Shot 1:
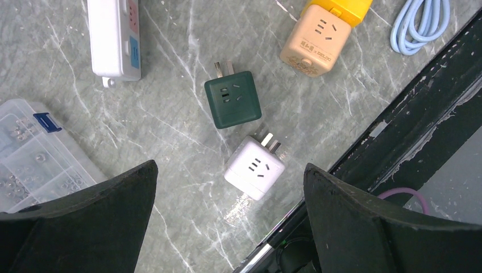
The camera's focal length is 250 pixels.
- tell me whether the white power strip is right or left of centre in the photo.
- left
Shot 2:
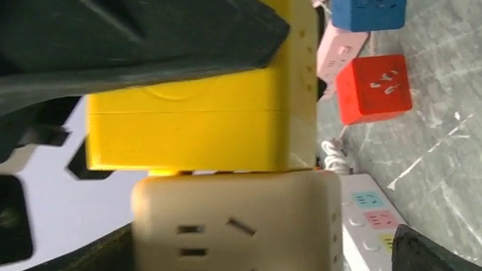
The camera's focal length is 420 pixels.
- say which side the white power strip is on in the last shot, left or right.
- right
